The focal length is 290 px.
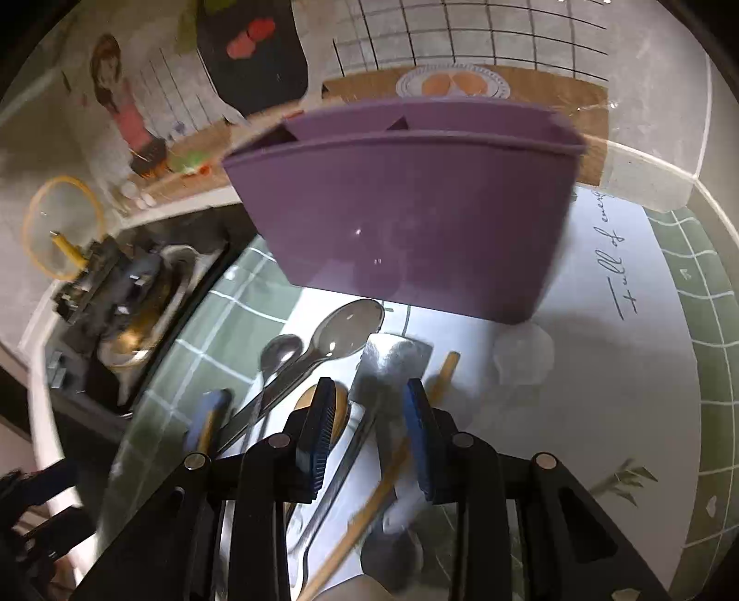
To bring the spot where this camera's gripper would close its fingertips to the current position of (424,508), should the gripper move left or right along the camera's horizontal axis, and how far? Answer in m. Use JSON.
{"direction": "right", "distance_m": 0.024}

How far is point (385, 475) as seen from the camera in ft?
0.392

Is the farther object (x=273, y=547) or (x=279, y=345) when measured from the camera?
(x=279, y=345)

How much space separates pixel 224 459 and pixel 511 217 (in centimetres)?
13.4

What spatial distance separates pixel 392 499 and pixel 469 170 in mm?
142

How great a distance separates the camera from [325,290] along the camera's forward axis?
19.8cm

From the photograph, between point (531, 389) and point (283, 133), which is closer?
point (531, 389)

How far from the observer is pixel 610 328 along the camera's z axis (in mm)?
129

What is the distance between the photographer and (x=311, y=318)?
0.186 meters

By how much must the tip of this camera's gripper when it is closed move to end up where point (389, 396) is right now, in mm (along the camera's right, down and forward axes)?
(9, 7, 14)

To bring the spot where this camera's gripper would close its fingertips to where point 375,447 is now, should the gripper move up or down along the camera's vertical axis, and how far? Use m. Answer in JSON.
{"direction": "down", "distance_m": 0.029}

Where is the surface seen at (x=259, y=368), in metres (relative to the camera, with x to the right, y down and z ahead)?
(-0.071, 0.035, 0.173)

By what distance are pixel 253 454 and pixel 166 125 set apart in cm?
56.9

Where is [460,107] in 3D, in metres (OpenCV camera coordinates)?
(0.053, -0.119, 0.127)

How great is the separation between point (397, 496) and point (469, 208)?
0.427 ft

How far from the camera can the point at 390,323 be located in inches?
6.68

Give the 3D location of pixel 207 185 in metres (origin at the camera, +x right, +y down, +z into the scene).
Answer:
(-0.292, -0.232, 0.417)

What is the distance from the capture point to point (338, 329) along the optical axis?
0.574 ft

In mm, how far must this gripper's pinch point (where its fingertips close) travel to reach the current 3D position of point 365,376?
25

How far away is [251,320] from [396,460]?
138 mm

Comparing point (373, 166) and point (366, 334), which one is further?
point (366, 334)

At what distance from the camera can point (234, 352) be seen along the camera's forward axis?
181mm

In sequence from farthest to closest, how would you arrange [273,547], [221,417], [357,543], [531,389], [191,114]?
1. [191,114]
2. [221,417]
3. [531,389]
4. [357,543]
5. [273,547]

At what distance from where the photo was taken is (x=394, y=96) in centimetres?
23.7

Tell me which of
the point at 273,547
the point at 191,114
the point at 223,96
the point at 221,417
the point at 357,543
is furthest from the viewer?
the point at 191,114

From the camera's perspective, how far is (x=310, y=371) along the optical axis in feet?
0.532

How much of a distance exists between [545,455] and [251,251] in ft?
0.786
